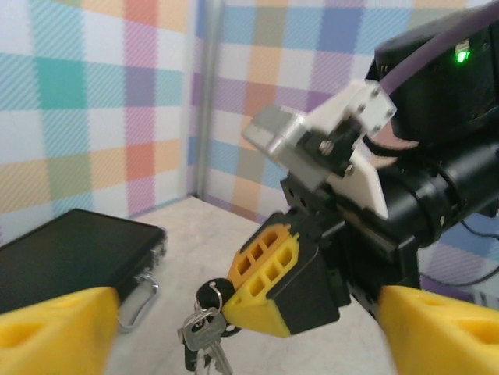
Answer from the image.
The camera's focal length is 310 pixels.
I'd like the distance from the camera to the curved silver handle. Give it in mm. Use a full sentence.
The curved silver handle sits 417 millimeters from the camera.
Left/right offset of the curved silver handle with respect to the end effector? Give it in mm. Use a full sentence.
The arm's lateral step to align the jaws with the curved silver handle is 164 millimeters left.
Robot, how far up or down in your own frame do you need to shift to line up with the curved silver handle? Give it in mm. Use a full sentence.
Aligning the fingers with the curved silver handle, as seen in the wrist camera, takes a vertical move of 283 millimeters down.
